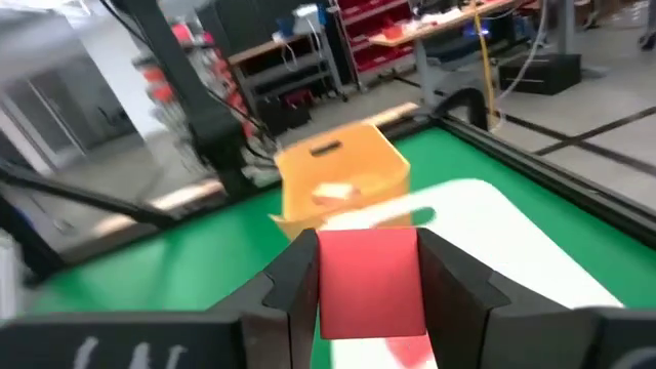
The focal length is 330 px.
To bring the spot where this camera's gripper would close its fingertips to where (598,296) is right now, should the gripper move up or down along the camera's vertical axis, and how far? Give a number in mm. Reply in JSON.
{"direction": "down", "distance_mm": 32}

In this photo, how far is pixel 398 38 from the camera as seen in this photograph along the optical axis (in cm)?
210.2

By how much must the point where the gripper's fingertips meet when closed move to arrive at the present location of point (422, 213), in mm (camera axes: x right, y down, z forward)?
(69, 4, 173)

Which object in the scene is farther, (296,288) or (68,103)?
(68,103)

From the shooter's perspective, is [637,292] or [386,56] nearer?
[637,292]

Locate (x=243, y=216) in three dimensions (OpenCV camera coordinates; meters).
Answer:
(-0.131, 0.046, 0.512)

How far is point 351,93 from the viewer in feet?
12.84

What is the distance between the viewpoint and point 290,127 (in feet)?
11.72

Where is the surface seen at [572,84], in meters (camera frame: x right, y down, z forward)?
(1.730, -0.725, 2.342)

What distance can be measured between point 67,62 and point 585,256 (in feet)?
19.02

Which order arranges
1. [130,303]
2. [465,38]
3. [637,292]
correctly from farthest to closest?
[465,38], [130,303], [637,292]

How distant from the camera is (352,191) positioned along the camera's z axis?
15.48 inches

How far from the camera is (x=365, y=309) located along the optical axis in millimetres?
91

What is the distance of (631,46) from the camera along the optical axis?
2564 mm

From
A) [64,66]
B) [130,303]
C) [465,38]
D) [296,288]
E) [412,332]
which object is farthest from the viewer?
[64,66]

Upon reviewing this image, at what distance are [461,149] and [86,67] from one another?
5532mm

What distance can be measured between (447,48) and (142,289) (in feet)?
9.57

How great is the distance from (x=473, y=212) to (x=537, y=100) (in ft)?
8.46

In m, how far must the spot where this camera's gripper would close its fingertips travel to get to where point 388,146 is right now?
0.28

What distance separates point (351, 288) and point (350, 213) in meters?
0.19

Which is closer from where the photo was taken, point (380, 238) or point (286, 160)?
point (380, 238)

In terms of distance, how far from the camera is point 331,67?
11.649 feet

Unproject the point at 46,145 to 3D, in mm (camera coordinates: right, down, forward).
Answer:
(-3746, -555, 4387)

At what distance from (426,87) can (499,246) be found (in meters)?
2.58

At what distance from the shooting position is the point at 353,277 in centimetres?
9.3

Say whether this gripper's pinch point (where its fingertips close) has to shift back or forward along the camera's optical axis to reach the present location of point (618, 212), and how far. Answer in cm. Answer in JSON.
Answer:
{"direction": "forward", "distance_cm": 16.1}

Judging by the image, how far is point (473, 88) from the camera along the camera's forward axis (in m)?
0.54
